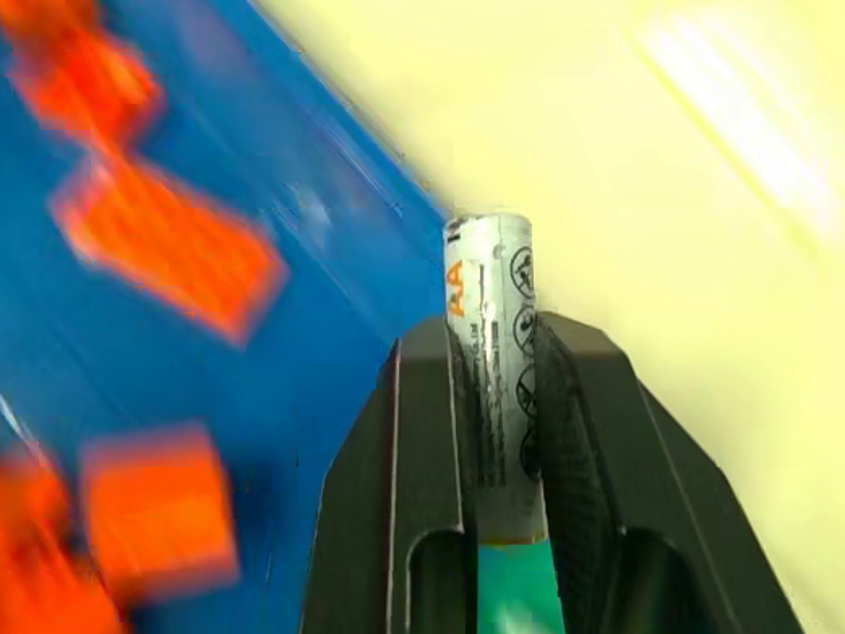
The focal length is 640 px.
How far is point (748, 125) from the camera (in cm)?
31.6
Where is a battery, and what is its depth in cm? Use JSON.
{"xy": [490, 281], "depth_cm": 8.8}
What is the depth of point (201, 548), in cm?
16.1
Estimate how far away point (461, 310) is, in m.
0.089
